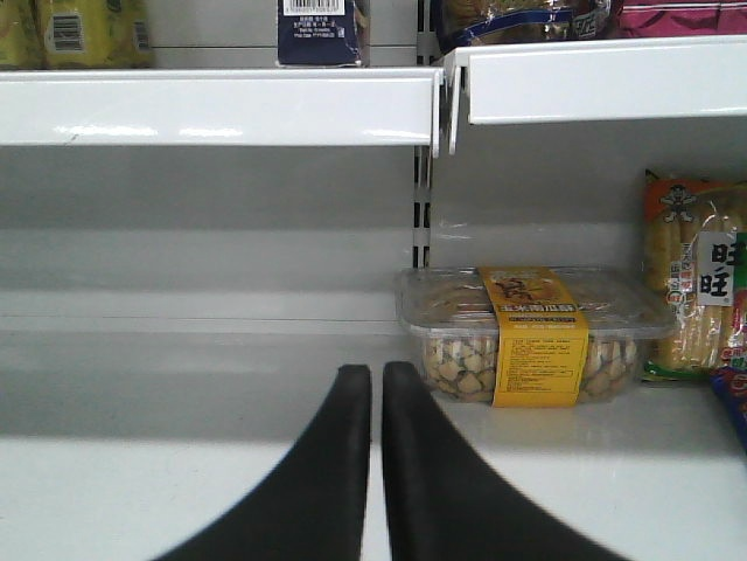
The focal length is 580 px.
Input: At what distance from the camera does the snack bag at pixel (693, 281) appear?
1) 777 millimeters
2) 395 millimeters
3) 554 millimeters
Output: 3)
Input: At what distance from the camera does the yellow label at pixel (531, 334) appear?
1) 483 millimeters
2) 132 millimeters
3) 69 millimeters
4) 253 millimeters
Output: 1)
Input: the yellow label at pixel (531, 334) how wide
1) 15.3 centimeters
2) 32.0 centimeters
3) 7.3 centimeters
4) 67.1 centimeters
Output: 3)
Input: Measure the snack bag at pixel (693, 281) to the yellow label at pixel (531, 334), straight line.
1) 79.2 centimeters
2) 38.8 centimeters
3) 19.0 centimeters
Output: 3)
